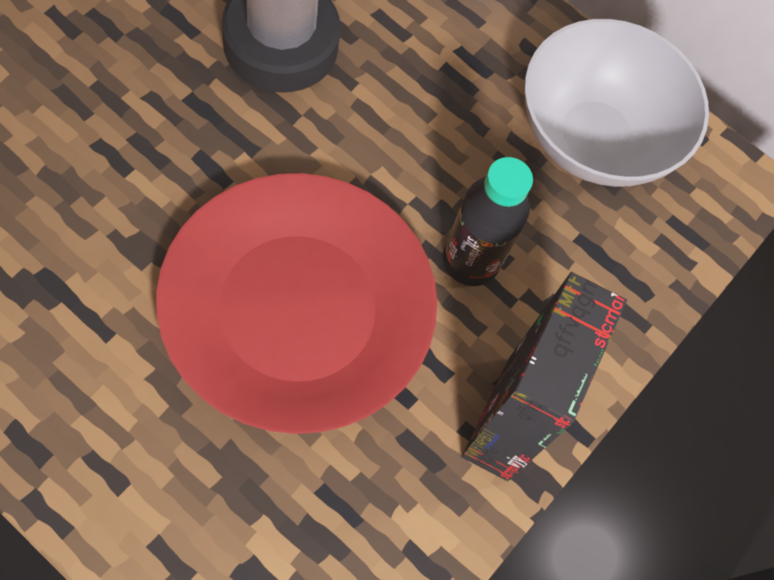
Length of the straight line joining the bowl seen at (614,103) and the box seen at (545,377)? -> Close to 361 millimetres.
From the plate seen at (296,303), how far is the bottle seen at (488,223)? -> 162 millimetres
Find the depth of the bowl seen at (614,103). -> Its depth is about 859 millimetres.
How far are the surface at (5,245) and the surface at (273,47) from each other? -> Approximately 256 millimetres.
